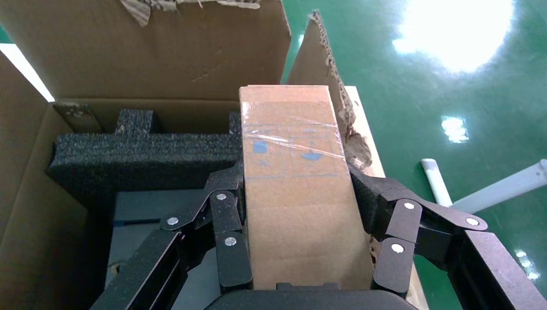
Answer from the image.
<question>Depth of the point at (233, 274) from the viewer?
1) 192 mm
2) 78 mm
3) 122 mm
4) 301 mm</question>
<answer>2</answer>
